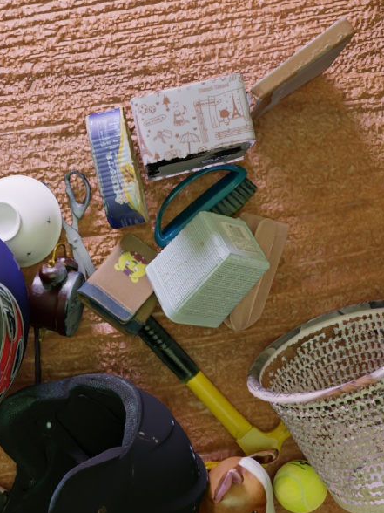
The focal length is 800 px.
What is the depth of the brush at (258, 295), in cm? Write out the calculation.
Opposite edges: (260, 216), (244, 329)
Actual span across the line of sight ~ 14.2 cm
Span in pixels = sqrt((260 - 244)**2 + (329 - 216)**2) = 114 px
Distance = focal length * actual span / span in pixels = 800 * 14.2 / 114 = 99.6 cm
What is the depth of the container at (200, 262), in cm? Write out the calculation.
Opposite edges: (250, 230), (166, 316)
Actual span across the line of sight ~ 14.3 cm
Span in pixels = sqrt((250 - 166)**2 + (316 - 230)**2) = 120 px
Distance = focal length * actual span / span in pixels = 800 * 14.3 / 120 = 95.3 cm
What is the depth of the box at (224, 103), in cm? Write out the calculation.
Opposite edges: (132, 116), (354, 30)
Actual span across the line of sight ~ 27.9 cm
Span in pixels = sqrt((354 - 132)**2 + (116 - 30)**2) = 238 px
Distance = focal length * actual span / span in pixels = 800 * 27.9 / 238 = 93.8 cm
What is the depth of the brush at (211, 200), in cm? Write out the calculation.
Opposite edges: (154, 233), (256, 187)
Actual span across the line of sight ~ 13.9 cm
Span in pixels = sqrt((256 - 154)**2 + (233 - 187)**2) = 112 px
Distance = focal length * actual span / span in pixels = 800 * 13.9 / 112 = 99.3 cm
